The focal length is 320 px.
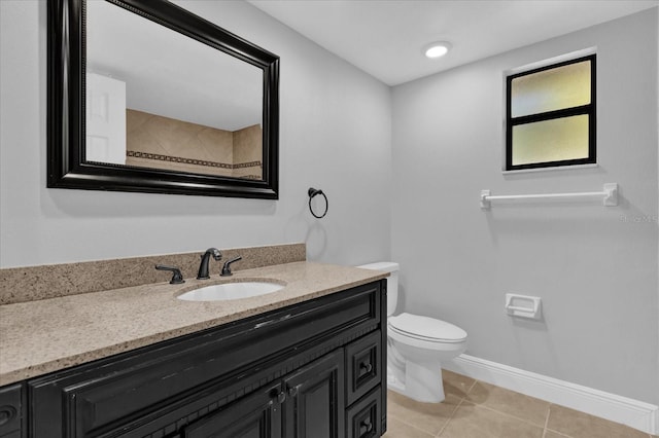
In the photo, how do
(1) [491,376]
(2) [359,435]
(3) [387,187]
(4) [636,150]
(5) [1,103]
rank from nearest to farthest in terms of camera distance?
(5) [1,103] < (2) [359,435] < (4) [636,150] < (1) [491,376] < (3) [387,187]

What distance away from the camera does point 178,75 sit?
1.47 metres

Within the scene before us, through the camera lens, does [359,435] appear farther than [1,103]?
Yes

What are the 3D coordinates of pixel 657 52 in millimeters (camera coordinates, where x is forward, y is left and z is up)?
(1789, -1808, 917)

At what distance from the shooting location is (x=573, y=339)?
80.9 inches

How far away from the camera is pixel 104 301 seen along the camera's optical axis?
3.45ft

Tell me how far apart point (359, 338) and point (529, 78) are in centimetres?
220

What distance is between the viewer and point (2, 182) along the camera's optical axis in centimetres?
104

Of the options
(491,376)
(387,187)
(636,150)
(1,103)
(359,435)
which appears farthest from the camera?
(387,187)

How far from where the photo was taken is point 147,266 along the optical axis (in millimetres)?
1327

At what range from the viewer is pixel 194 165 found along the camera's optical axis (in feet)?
4.93

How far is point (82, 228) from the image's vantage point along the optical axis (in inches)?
47.3

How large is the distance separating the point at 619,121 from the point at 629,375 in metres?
1.48

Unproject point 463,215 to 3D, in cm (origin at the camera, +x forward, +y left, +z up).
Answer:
(247, -102, 3)

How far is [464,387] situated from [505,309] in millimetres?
613

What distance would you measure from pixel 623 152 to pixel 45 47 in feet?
9.19

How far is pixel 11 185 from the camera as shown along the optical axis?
1060 millimetres

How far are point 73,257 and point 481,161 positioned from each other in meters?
2.45

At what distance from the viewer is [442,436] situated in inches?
69.5

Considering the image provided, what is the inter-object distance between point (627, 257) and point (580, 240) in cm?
24

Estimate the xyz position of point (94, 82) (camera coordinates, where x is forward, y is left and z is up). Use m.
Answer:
(1.21, 0.88, 0.51)

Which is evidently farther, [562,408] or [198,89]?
[562,408]

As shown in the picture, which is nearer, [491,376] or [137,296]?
[137,296]
